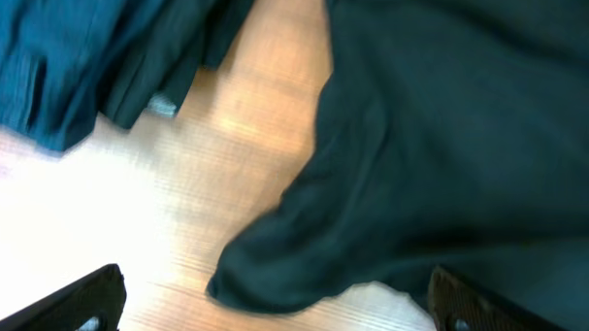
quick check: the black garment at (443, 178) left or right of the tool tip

right

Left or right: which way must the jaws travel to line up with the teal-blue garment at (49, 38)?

left

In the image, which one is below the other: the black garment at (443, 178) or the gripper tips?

the gripper tips

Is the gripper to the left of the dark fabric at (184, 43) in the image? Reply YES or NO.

NO

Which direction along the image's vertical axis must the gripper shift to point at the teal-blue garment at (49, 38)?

up

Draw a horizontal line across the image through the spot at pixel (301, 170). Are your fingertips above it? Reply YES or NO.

NO

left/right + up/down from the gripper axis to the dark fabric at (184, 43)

left by 6.0 cm; up by 5.6 cm

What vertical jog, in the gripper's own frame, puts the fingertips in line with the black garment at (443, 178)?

down by 5.7 cm

